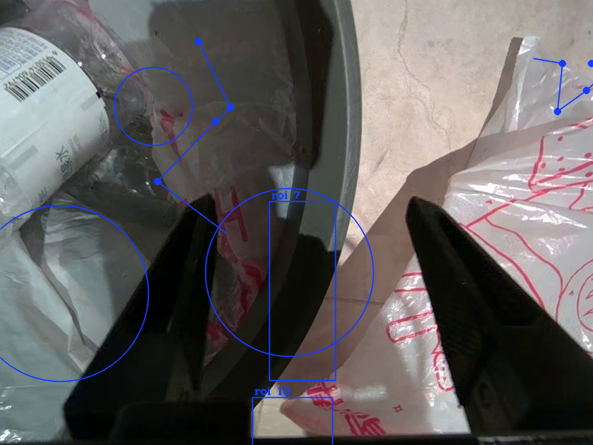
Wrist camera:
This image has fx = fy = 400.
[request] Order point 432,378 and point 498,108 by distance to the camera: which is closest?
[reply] point 432,378
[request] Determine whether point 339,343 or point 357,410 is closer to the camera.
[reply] point 357,410
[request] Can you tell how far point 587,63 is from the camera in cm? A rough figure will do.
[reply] approximately 39 cm
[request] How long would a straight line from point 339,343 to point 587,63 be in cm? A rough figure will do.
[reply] approximately 38 cm
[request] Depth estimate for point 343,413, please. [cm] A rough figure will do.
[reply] approximately 34 cm
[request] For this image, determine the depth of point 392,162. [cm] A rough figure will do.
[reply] approximately 39 cm
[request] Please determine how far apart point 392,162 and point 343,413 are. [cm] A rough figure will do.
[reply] approximately 24 cm
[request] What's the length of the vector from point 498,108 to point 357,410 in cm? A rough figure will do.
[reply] approximately 31 cm
